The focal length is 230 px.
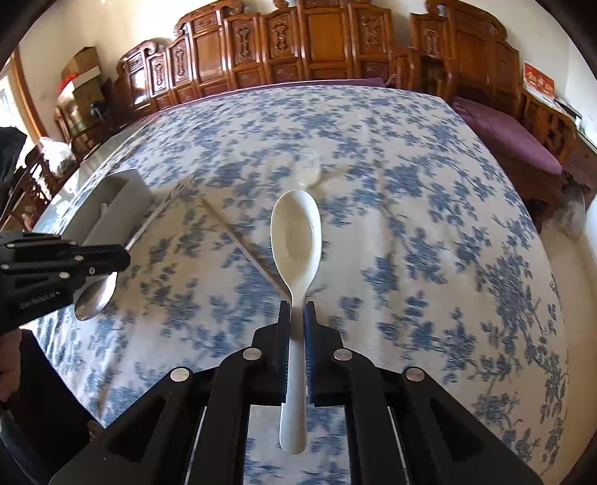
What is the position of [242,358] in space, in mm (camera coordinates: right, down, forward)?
(-20, 41, 73)

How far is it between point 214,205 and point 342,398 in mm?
247

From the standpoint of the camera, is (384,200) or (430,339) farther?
(384,200)

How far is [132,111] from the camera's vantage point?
1.302 meters

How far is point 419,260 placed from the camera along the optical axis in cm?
18.1

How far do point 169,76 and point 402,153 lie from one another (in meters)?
1.675

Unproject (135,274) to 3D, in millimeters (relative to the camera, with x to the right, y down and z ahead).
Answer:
(-182, 34, 211)

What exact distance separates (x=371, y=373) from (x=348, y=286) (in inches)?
4.39

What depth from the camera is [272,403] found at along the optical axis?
0.062m

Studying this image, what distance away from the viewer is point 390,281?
0.570ft

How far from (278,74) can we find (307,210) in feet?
4.211

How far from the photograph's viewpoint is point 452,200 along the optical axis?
0.221 m

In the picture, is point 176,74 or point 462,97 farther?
point 176,74

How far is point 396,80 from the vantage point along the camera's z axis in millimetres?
750

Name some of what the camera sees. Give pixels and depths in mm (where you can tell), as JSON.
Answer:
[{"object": "tray", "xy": [110, 202]}, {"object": "white plastic spoon", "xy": [296, 239], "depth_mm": 141}, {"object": "purple-cushioned bench", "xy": [505, 134]}]

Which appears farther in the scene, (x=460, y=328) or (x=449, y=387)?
(x=460, y=328)

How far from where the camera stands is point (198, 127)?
0.459 meters

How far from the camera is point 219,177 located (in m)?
0.296
